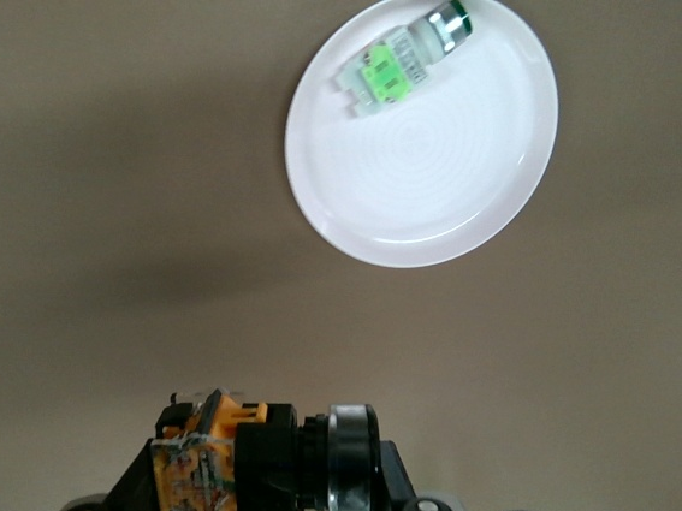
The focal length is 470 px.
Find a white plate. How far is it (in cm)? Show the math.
Position in the image: (408, 185)
Opposite edges: (286, 133), (555, 133)
Span in pixels = 555 - 286 = 269 px
Actual span ~ 18.4 cm
Distance = focal length * actual span / span in pixels = 470 * 18.4 / 269 = 32.1 cm
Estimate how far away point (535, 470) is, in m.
0.515
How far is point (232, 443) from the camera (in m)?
0.135
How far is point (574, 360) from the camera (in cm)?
43.8
